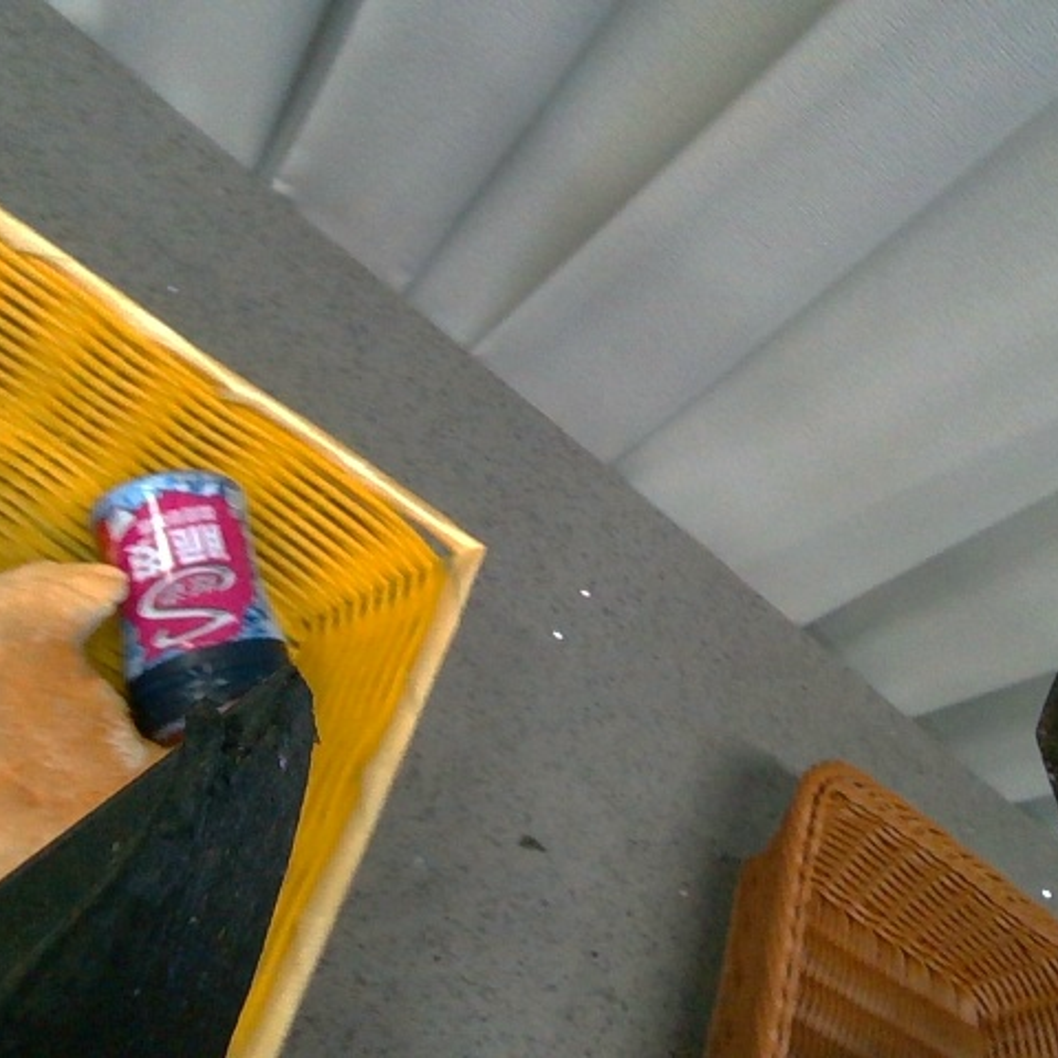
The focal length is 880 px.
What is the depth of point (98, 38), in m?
0.40
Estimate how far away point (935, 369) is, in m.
0.40
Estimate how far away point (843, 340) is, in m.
0.41
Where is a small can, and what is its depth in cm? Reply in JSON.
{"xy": [186, 591], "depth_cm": 26.5}
